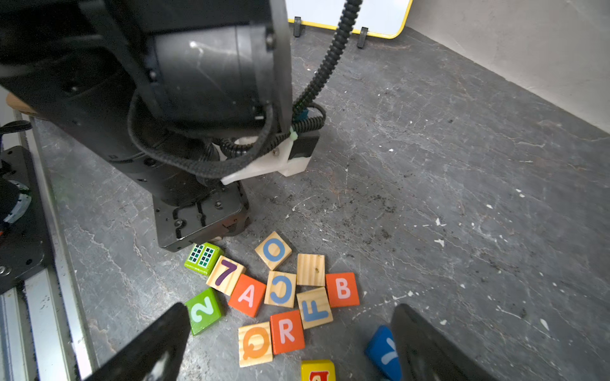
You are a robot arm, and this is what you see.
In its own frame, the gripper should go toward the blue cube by 0.077m to the right and 0.120m down.
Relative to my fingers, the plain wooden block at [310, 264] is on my right.
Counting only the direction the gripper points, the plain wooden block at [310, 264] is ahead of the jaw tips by 0.109m.
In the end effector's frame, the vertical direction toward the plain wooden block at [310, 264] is down.
